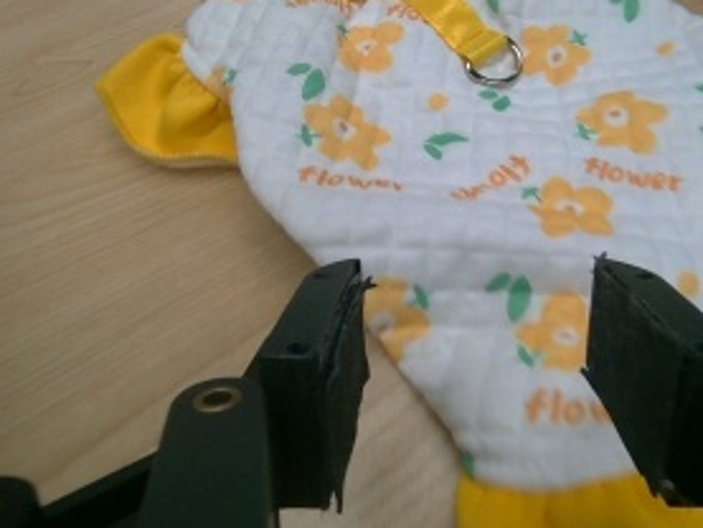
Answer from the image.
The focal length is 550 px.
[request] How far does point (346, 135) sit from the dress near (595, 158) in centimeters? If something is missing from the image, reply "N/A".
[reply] 8.2cm
